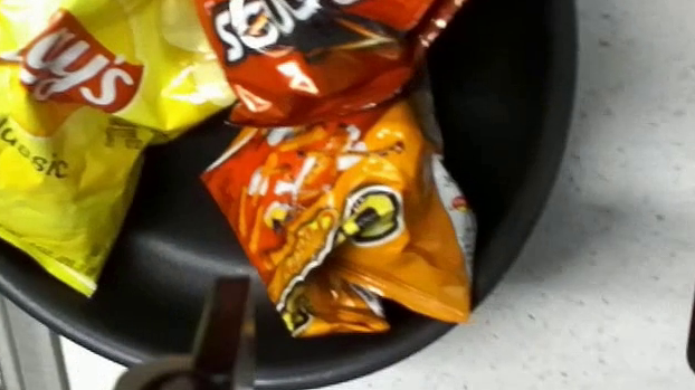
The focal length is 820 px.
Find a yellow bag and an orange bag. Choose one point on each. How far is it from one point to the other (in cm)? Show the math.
Yellow bag: at (21, 119), depth ≈ 28.9 cm
Orange bag: at (339, 197), depth ≈ 27.6 cm
Offset in the image plane ≈ 11.5 cm
Depth offset = 28.9 - 27.6 = 1.3 cm
Straight-line distance = sqrt(offset in the image plane^2 + depth offset^2) = sqrt(11.5^2 + 1.3^2) = 11.6 cm
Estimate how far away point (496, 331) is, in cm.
35.6
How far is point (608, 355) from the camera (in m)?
0.344
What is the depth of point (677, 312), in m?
0.326
